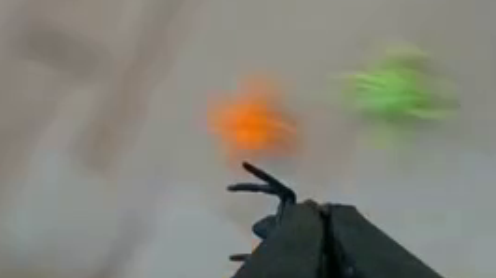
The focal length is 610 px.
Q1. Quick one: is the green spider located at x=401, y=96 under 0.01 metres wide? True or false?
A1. False

